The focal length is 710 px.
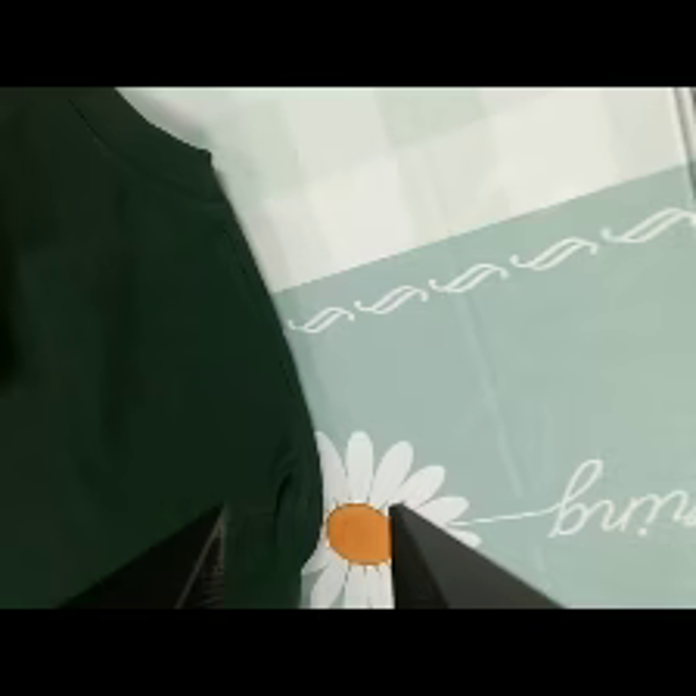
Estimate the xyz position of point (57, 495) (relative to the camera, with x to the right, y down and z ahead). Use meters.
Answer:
(-0.137, 0.061, 0.399)

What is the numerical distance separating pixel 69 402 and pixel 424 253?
0.656ft

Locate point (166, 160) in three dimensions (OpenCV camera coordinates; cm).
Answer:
(-6.3, -10.5, 33.0)

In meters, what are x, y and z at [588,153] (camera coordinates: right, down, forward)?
(0.115, -0.094, 0.288)

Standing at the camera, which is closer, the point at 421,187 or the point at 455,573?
the point at 455,573

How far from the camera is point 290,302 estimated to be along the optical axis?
35.5cm

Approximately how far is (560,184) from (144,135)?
185 mm

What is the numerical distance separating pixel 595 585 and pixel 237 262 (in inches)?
9.53

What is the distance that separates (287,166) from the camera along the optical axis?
0.327 metres

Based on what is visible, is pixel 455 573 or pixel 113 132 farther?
pixel 113 132

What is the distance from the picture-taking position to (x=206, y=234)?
33.4 cm

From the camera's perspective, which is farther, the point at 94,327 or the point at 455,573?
the point at 94,327

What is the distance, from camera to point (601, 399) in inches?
12.84

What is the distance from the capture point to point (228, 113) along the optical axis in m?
0.326

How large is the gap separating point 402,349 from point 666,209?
12.6cm

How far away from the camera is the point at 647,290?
0.302 meters

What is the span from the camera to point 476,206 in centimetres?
30.9

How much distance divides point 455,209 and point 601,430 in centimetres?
12.3

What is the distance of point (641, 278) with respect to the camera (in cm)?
30.1

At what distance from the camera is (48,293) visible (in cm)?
36.5

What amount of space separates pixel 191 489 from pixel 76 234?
14.3cm
